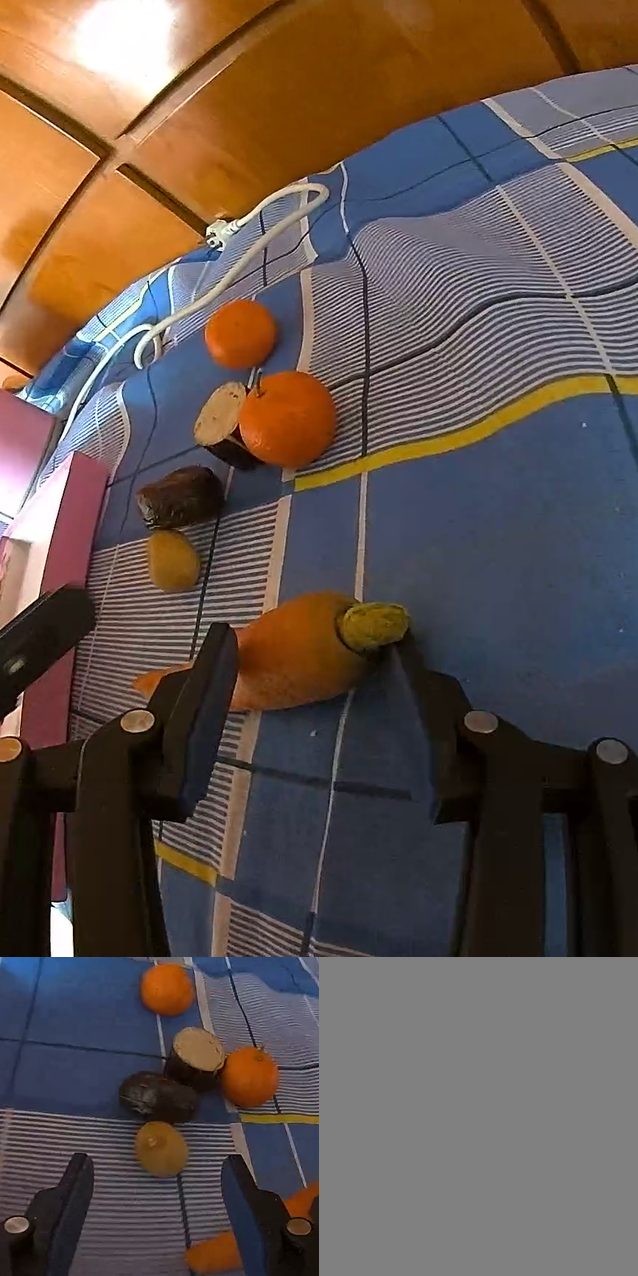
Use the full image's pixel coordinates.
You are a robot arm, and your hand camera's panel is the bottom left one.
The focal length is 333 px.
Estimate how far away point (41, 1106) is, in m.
0.174
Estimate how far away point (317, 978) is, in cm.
35.3
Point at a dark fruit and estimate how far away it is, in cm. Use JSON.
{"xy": [159, 1096], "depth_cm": 16.8}
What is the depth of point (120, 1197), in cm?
15.2
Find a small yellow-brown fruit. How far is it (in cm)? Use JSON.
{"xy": [162, 1149], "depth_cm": 15.4}
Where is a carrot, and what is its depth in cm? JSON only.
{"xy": [213, 1254], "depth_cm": 12.8}
